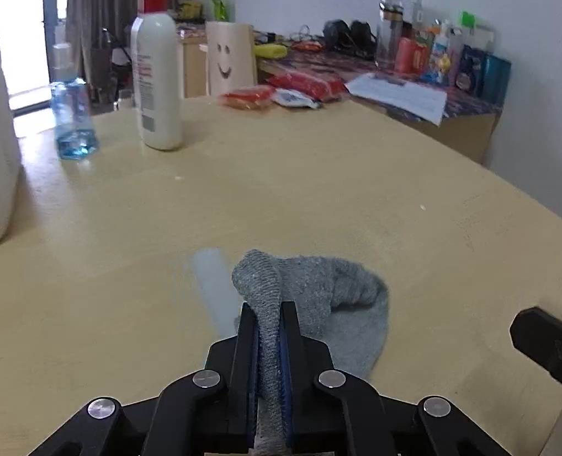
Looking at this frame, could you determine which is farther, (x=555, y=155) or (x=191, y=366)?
(x=555, y=155)

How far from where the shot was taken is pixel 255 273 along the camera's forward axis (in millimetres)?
110

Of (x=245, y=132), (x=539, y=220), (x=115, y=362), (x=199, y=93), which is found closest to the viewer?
(x=115, y=362)

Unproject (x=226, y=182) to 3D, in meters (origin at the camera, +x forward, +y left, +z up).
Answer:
(0.285, 0.046, 0.038)

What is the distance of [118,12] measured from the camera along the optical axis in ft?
8.391

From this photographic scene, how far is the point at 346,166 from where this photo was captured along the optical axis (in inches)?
12.76

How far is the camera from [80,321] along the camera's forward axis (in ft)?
0.521

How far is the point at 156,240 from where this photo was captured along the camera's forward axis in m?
0.218

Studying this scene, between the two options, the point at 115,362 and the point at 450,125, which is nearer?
the point at 115,362

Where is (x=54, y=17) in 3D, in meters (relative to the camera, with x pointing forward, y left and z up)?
(2.332, 2.224, 2.105)

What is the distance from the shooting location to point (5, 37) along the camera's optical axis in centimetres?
211.6

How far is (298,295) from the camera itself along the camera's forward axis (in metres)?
0.125

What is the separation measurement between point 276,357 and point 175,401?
35 millimetres

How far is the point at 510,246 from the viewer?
23.9 centimetres

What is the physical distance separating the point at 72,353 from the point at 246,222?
14.6cm

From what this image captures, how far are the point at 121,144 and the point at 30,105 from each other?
3519 mm

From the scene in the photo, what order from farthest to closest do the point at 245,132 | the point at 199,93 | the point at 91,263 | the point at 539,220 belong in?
the point at 199,93 → the point at 245,132 → the point at 539,220 → the point at 91,263

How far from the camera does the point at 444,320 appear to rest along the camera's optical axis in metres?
0.178

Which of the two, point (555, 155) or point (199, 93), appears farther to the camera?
point (199, 93)

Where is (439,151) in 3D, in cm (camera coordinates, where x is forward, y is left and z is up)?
(38.4, -19.7, 9.4)

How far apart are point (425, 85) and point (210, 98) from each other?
1.772ft

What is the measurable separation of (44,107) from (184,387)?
3.822 meters

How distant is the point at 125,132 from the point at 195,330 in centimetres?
30.1
